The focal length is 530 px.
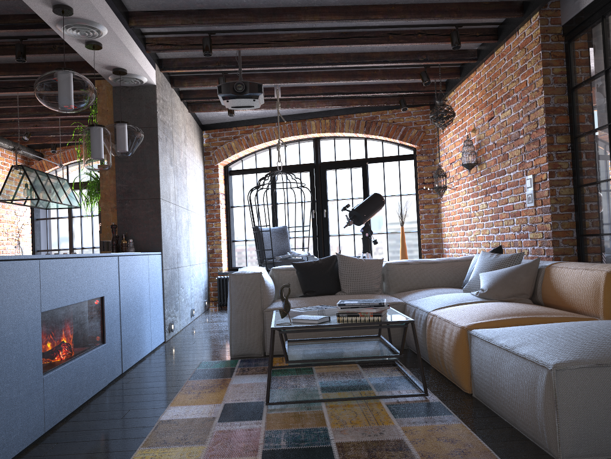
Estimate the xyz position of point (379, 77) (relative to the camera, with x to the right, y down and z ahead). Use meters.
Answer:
(0.80, -1.69, 5.77)

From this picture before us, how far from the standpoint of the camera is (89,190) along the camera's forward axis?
5159mm

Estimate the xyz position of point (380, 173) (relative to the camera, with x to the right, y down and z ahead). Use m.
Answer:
(6.42, -5.09, 45.01)

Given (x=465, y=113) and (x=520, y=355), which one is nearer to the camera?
(x=520, y=355)

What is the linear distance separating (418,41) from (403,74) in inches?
40.9

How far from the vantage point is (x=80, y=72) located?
5.13 metres

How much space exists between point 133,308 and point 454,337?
7.72ft

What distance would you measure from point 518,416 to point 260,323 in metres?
2.25

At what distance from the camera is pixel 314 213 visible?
7740mm

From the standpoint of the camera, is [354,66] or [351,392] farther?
[354,66]

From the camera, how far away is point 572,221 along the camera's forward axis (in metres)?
4.09

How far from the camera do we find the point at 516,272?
359cm

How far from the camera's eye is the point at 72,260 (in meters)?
2.86

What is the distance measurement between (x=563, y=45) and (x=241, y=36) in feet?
8.70

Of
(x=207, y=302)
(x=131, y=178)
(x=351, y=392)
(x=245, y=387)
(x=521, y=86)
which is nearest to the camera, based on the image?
(x=351, y=392)

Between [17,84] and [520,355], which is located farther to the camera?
[17,84]

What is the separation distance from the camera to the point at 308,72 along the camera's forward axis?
18.8 ft

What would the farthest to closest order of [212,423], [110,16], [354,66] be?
[354,66] > [110,16] > [212,423]

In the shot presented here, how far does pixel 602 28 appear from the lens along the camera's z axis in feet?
11.9

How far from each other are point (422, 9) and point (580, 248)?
2245 mm

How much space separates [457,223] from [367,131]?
1898 millimetres

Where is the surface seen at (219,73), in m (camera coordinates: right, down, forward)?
(-0.92, -1.71, 5.69)

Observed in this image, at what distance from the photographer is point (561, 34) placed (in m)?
4.13
